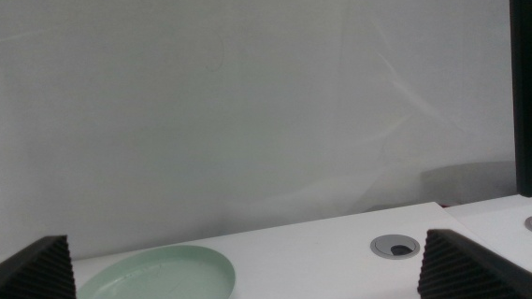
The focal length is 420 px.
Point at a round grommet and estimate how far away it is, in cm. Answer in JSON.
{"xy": [395, 246], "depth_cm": 51.3}
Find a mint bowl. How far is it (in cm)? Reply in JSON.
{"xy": [158, 283], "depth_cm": 50.7}
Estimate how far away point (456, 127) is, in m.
0.644
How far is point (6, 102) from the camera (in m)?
0.550
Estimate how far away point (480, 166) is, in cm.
66.3
